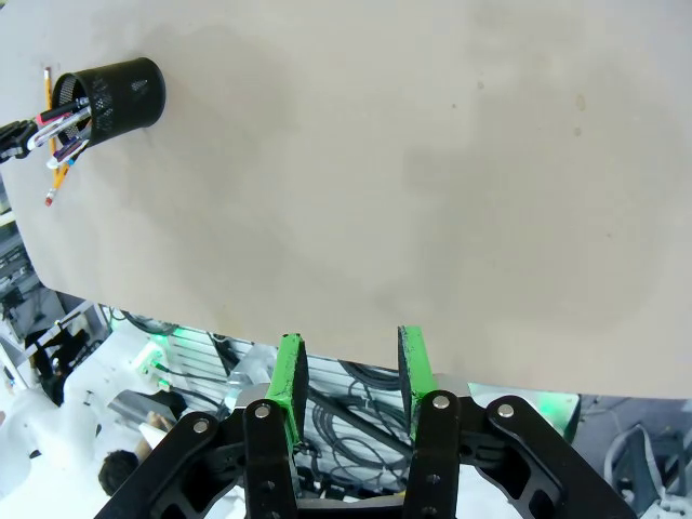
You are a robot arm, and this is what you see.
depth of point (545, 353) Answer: Roughly 347 millimetres
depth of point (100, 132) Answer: Roughly 295 millimetres
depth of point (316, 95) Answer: Roughly 303 millimetres
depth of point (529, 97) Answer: Roughly 247 millimetres
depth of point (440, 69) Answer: Roughly 261 millimetres
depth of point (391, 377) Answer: Roughly 614 millimetres
